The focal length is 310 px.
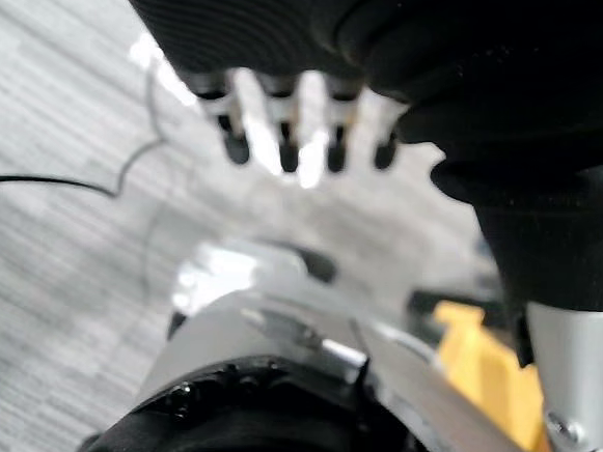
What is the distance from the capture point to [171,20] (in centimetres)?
7.8

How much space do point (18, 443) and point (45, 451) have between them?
0.041 m

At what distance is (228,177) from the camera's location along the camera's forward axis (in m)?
0.548

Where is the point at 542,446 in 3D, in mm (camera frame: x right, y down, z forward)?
(313, 287, 401)

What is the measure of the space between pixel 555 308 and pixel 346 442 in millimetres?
87

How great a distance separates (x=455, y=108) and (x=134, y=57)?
63.5cm

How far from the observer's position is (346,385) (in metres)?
0.133

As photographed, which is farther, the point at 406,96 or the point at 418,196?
the point at 418,196

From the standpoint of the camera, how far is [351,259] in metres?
0.559

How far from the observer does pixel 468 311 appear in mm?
431

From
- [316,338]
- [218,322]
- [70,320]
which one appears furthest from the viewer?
[70,320]

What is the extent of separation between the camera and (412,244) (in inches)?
23.10

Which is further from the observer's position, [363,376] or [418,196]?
[418,196]

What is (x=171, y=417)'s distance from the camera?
116mm

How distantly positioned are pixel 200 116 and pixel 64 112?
0.705 ft

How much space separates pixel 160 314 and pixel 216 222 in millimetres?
173

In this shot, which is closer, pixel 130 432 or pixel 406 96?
pixel 406 96

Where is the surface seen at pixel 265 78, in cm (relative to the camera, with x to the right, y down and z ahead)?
(-1.2, -5.0, 10.8)

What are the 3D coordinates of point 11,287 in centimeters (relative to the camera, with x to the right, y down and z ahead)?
(-44.3, 9.5, 47.3)

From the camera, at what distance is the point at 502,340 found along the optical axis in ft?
1.354

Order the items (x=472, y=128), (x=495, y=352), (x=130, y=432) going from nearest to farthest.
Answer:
(x=472, y=128), (x=130, y=432), (x=495, y=352)

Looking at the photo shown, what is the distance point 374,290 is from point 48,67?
66.3 centimetres

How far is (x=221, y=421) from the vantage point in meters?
0.114
